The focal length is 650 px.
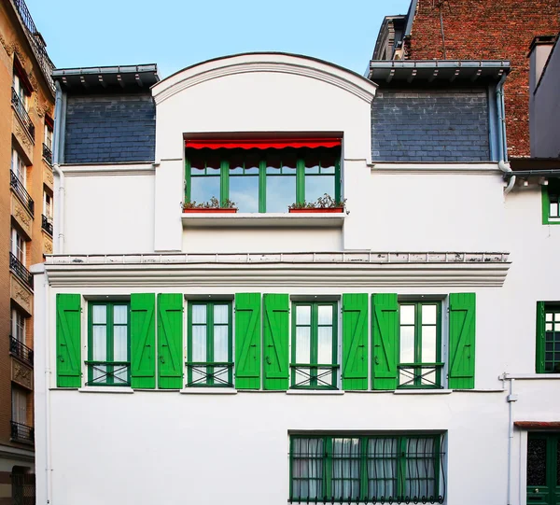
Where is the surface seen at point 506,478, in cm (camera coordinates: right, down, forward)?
(472, 472, 1362)

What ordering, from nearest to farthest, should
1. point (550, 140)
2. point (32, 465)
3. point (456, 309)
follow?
point (456, 309) → point (550, 140) → point (32, 465)

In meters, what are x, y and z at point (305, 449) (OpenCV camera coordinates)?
(0.55, 4.23, 14.01)

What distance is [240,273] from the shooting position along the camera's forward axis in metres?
13.9

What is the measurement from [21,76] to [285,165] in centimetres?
1648

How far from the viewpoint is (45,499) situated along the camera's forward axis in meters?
13.7

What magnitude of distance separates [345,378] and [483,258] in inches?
153

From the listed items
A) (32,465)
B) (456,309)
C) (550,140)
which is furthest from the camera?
(32,465)

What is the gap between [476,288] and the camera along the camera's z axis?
45.8ft

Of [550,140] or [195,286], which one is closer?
[195,286]

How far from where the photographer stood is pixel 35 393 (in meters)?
13.9

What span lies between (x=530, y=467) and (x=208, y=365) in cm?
721

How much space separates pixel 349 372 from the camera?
45.0 ft

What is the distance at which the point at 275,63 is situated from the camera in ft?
48.0

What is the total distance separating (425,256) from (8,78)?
18.3 meters

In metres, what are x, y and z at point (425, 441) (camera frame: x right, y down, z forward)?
(3.11, 4.06, 13.99)

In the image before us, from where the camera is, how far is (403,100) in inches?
591

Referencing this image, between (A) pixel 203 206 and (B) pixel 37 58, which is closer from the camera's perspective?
(A) pixel 203 206

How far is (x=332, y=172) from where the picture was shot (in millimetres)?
14883

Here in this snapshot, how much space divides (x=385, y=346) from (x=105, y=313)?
6134mm

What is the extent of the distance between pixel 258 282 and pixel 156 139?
156 inches

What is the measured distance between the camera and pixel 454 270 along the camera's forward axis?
13.8m
